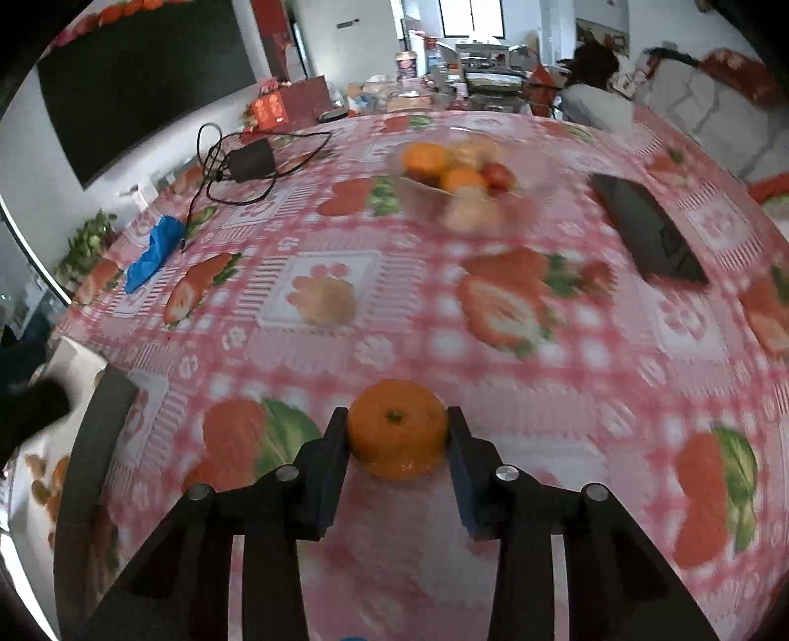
The way the pale round fruit seen at <328, 300> must go, vertically in the frame, to land at the mandarin seen at <396, 444> is down.
To get the pale round fruit seen at <328, 300> to the position of the blue cloth seen at <152, 252>, move it in camera terms 25.2 cm left, 7.9 cm up and 8.3 cm forward.
compared to the mandarin seen at <396, 444>, the blue cloth seen at <152, 252> is more to the left in this shot.
versus the blue cloth seen at <152, 252>, the mandarin seen at <396, 444> in camera depth: closer
